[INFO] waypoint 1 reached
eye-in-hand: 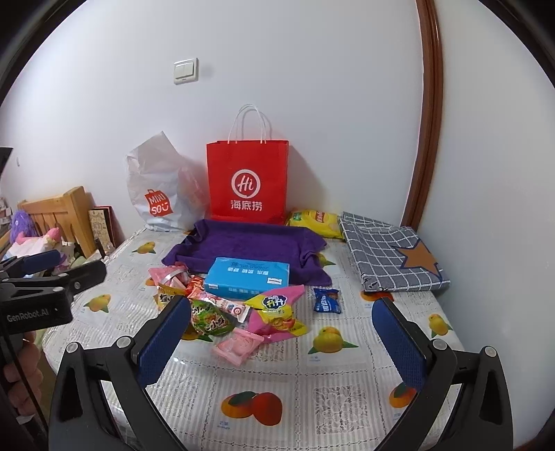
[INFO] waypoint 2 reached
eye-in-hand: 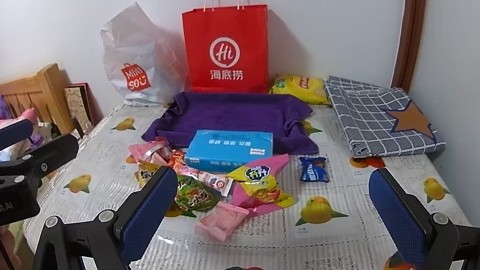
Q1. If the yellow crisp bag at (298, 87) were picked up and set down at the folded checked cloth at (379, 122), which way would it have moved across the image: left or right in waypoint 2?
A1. Right

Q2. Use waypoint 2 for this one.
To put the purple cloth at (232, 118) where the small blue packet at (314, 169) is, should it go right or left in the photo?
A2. Right

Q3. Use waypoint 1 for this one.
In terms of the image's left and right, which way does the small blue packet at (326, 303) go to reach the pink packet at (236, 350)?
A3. Left

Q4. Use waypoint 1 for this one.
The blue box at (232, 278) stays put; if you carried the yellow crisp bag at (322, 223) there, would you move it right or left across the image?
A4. Left

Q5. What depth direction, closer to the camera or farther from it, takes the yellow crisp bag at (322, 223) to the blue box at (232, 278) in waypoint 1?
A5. Closer

